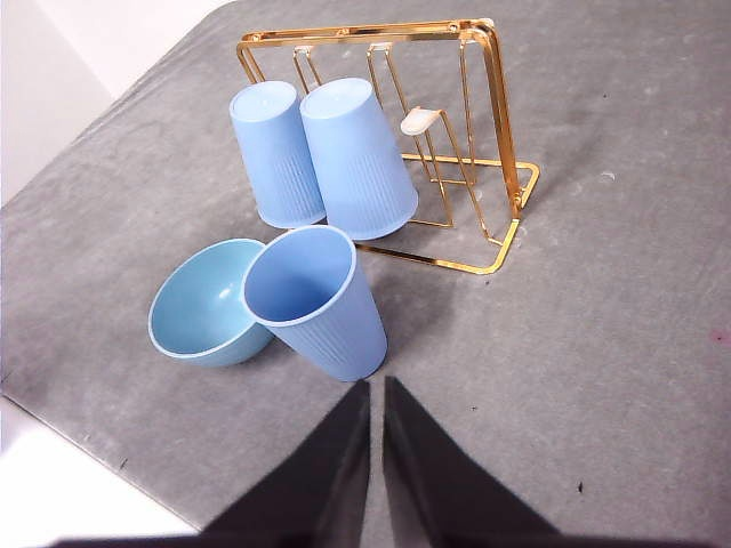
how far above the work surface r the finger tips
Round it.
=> 23 cm
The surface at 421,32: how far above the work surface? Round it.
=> 17 cm
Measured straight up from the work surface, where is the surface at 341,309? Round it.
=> 9 cm
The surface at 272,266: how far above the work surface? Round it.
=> 10 cm
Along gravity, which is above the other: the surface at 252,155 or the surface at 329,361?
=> the surface at 252,155
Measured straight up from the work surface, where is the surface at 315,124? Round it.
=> 14 cm
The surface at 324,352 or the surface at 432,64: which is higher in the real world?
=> the surface at 324,352
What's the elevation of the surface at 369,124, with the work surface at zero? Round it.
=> 13 cm
